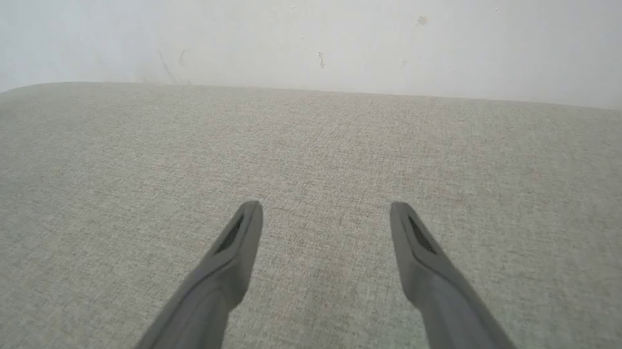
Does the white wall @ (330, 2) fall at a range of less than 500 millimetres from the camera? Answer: Yep
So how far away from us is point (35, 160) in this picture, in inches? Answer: It's 9.6 inches away.
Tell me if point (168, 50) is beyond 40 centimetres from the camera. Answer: Yep
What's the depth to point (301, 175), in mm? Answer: I'd say 189 millimetres.
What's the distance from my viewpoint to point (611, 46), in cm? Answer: Maybe 30.0 centimetres.
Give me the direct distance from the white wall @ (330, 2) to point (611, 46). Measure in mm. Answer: The distance is about 300 millimetres.
